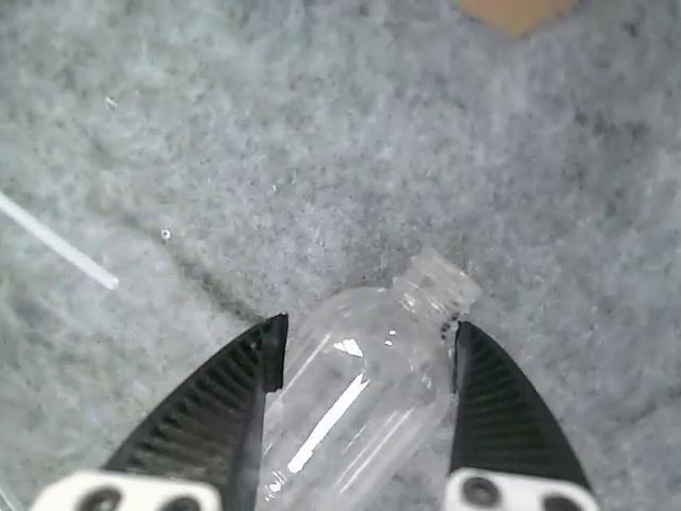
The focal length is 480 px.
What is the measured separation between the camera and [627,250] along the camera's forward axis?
5.79 inches

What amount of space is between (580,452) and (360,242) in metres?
0.10

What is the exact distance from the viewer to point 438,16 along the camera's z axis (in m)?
0.13

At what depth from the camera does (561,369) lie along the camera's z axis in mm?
153

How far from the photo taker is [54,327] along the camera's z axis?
0.14 m

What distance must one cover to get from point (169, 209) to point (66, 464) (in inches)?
3.55

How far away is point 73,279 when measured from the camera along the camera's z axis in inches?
5.63

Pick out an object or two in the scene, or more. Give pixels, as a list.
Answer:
- clear bottle [362, 395]

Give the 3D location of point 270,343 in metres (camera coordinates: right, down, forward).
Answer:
(-0.019, 0.021, 0.117)

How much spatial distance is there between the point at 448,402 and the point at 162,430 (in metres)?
0.09

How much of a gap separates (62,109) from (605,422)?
19.1 cm

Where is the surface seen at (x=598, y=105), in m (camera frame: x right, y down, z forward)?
(0.072, -0.043, 0.139)

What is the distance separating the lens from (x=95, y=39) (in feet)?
0.43

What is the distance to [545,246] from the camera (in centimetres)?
14.6

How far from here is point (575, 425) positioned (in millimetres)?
157
